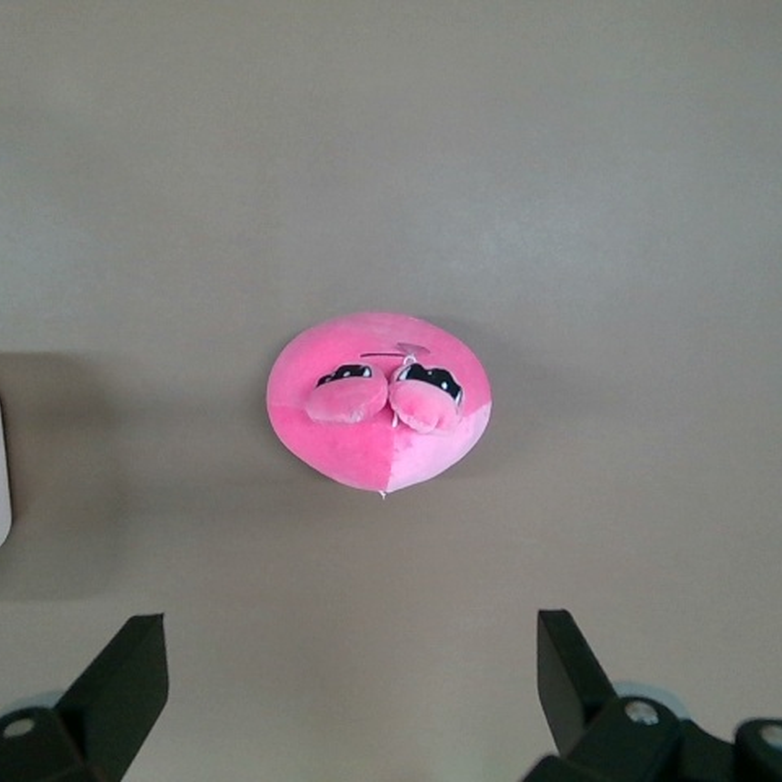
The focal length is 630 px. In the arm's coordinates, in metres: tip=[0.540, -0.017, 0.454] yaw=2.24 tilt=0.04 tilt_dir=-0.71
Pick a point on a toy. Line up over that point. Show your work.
Toy: pixel (378, 395)
Spot straight below the gripper: (393, 423)
Offset right in the picture: about -0.009 m
Offset up in the picture: about 0.025 m
Picture right, in the arm's axes = (cos(yaw), sin(yaw)) = (cos(2.24), sin(2.24)) = (-0.620, 0.784)
Picture up, in the arm's axes = (-sin(yaw), cos(yaw)) = (-0.784, -0.620)
Move = offset right * picture right + offset up * picture up = -0.009 * (-0.620, 0.784) + 0.025 * (-0.784, -0.620) = (-0.014, -0.023) m
Target = tip + move = (0.540, -0.017) + (-0.014, -0.023) = (0.526, -0.040) m
Length of the move = sqrt((-0.014)^2 + (-0.023)^2) = 0.027 m
Lined up already (within 0.02 m)? 0.027 >= 0.02, so no
